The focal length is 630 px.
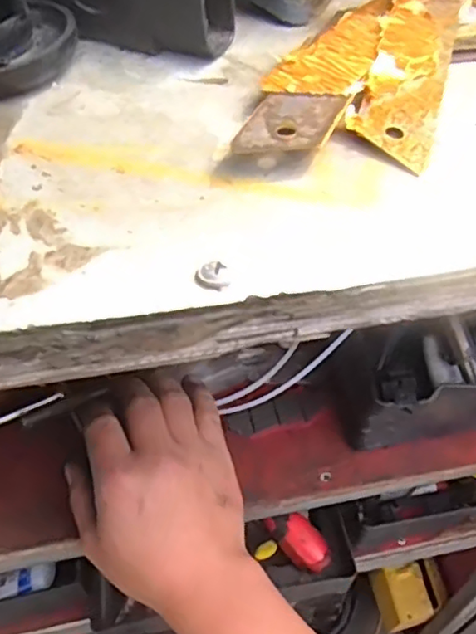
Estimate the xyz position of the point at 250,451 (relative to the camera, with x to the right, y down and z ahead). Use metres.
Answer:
(0.009, 0.094, 0.442)

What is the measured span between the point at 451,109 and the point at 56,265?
118mm

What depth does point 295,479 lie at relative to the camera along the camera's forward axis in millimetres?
435

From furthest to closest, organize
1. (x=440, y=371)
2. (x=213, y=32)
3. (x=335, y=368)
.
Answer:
1. (x=335, y=368)
2. (x=440, y=371)
3. (x=213, y=32)

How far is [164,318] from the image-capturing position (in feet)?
0.449

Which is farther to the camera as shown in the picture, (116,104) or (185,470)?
(185,470)

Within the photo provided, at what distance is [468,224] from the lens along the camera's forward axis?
15.0cm

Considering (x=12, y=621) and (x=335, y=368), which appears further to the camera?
(x=12, y=621)

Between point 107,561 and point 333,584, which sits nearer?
point 107,561

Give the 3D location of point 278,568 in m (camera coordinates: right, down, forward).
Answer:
(0.035, 0.216, 0.541)

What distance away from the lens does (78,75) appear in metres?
0.198

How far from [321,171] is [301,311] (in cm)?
4.4

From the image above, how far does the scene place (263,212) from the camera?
15.5 cm

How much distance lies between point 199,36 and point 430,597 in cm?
97.0

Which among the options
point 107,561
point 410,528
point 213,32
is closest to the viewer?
point 213,32

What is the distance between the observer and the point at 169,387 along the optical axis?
0.421 metres

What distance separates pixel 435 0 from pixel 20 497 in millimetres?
378

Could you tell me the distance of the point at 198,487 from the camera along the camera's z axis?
1.259 feet

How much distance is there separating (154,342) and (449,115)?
107 mm

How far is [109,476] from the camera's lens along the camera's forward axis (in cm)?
37.5

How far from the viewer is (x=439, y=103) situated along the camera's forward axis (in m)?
0.181

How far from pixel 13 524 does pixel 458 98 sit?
37.5cm

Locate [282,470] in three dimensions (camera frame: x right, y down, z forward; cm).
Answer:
(3.1, 10.7, 43.7)
